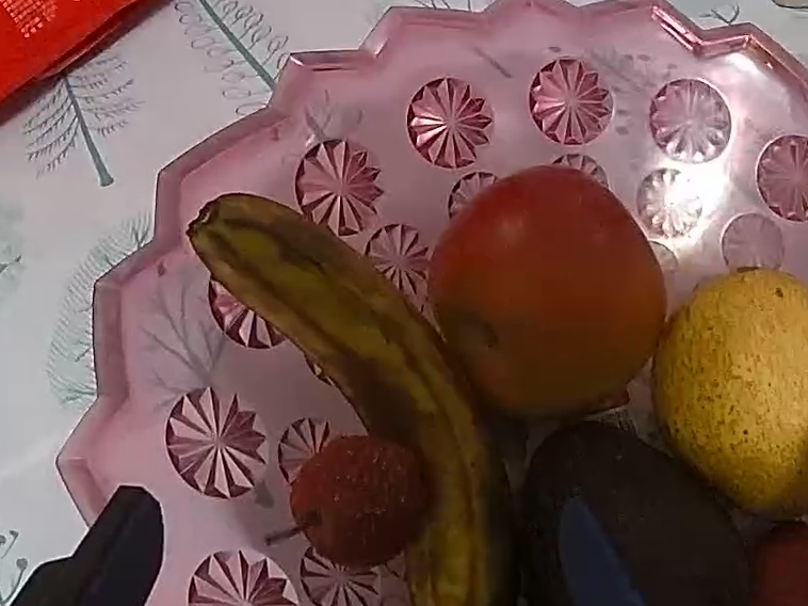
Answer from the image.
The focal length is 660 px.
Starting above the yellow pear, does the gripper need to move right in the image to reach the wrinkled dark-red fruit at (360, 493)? no
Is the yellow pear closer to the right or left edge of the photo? right
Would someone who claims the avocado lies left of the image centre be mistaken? yes
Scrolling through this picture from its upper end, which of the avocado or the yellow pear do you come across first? the yellow pear
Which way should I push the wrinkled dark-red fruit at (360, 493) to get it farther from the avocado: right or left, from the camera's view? left
